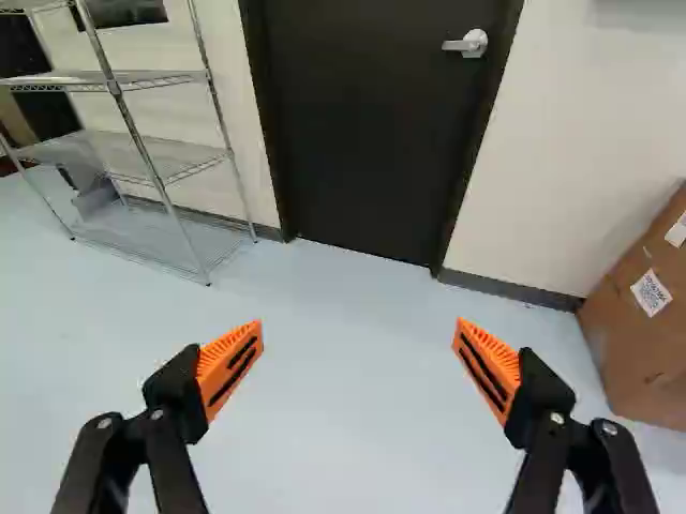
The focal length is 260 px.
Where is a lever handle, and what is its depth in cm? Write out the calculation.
Pixel: (471, 44)
Edge pixels: (443, 43), (487, 43)
Size in pixels = 487 - 443 = 44 px
True size ≈ 13.9 cm
Depth = focal length * true size / size in pixels = 260 * 13.9 / 44 = 82.1 cm
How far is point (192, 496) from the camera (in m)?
0.076
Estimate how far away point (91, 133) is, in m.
1.496
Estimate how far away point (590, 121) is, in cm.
79.0
